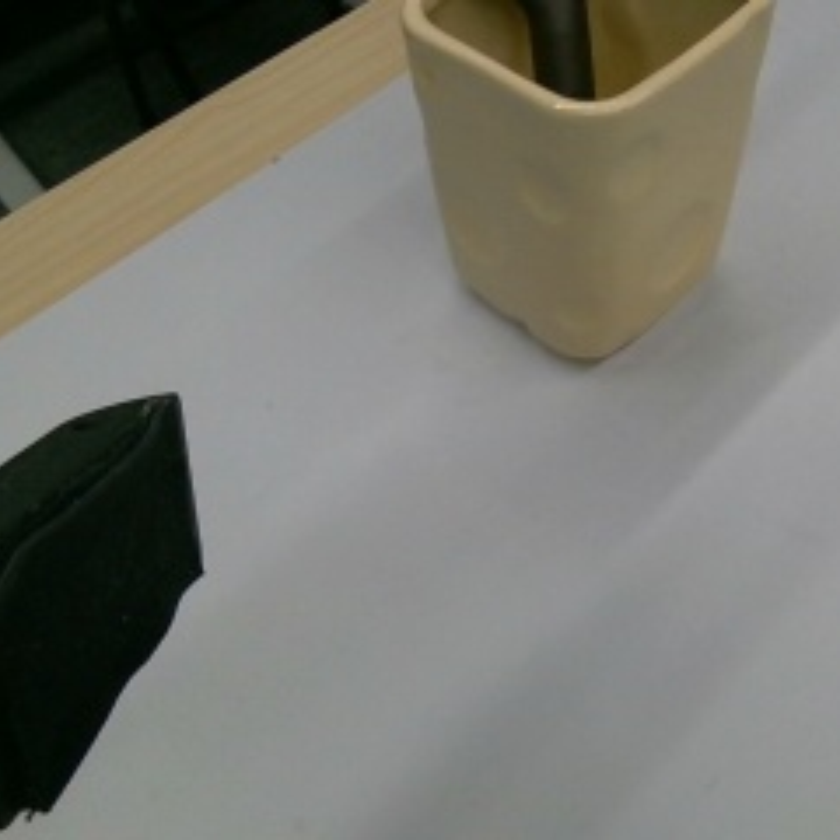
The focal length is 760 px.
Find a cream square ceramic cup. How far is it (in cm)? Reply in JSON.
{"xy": [582, 183], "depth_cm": 20.0}
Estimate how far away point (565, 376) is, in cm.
27.4
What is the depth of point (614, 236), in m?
0.216
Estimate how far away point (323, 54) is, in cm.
42.7
